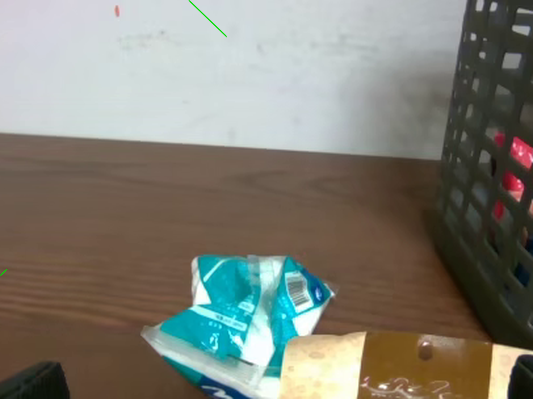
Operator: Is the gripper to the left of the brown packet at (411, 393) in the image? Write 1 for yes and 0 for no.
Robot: 1
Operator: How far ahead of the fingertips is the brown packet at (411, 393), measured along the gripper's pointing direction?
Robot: About 9.7 centimeters
